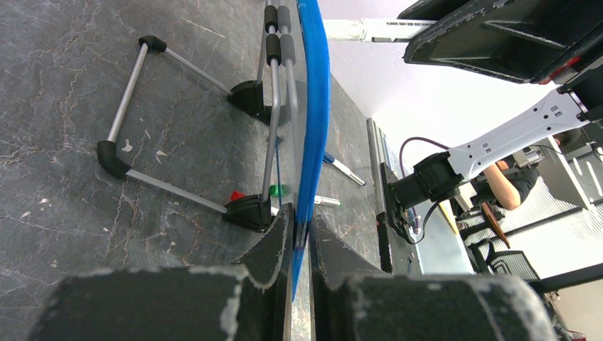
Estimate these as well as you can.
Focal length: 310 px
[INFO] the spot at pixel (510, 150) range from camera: 19.5 inches
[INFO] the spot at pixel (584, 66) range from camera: 6.3 inches
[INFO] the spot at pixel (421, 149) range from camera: 37.2 inches
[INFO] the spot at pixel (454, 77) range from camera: 31.4 inches
